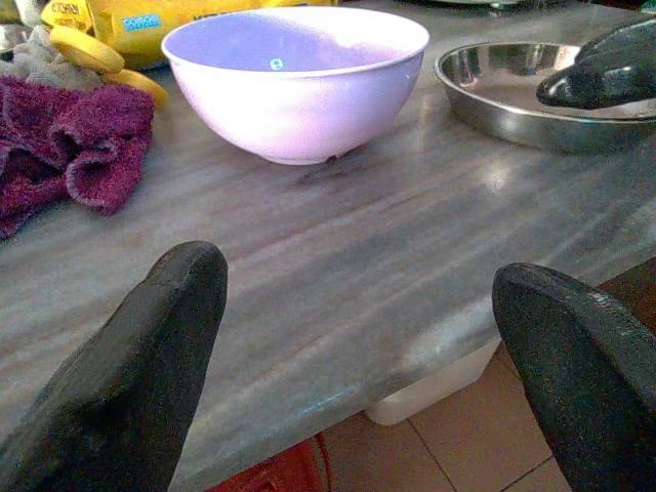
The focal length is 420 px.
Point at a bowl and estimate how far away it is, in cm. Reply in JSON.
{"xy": [292, 77], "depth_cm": 16.6}
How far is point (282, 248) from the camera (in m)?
0.179
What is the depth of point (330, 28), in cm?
27.1
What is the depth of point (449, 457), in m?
0.783
